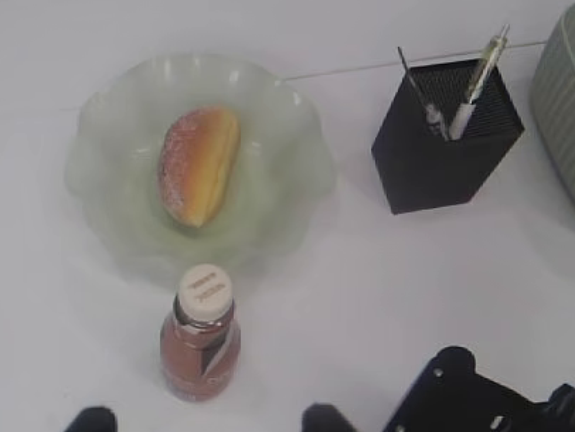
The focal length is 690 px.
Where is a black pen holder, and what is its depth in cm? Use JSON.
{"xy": [429, 172], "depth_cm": 55.2}
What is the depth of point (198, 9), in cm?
70.7
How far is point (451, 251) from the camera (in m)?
0.599
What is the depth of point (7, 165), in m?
0.626
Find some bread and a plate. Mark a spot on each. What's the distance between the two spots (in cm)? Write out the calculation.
Bread: at (200, 148), depth ≈ 56.5 cm
Plate: at (282, 174), depth ≈ 60.8 cm
Offset across the image ≈ 7.4 cm
Depth offset = 60.8 - 56.5 = 4.3 cm
Distance = √(offset across the image² + depth offset²) = √(7.4² + 4.3²) = 8.6 cm
